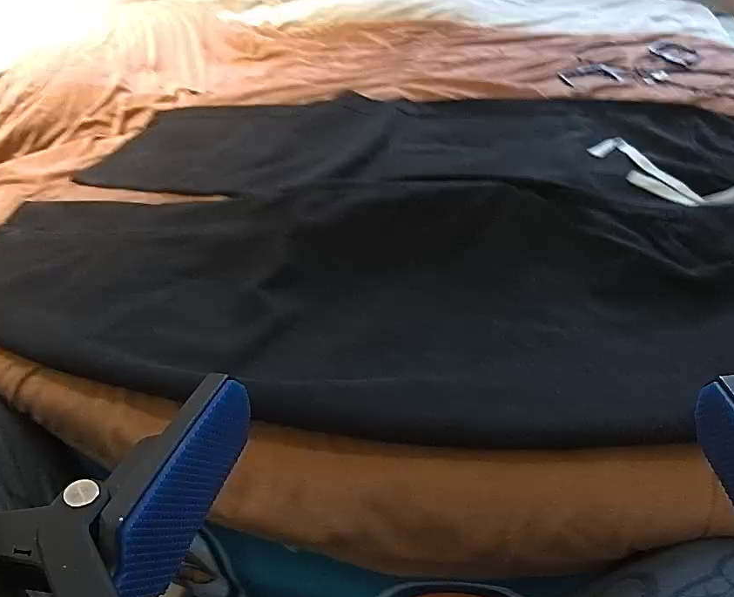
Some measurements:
Along the camera's viewing axis, the surface at 361,476 is 168 millimetres out.
From the surface at 589,448 to the surface at 125,438 it is 164 millimetres.
Judging by eye, the surface at 132,374 is 204 millimetres from the camera.
The camera sees the surface at 589,448 at a depth of 155 millimetres.
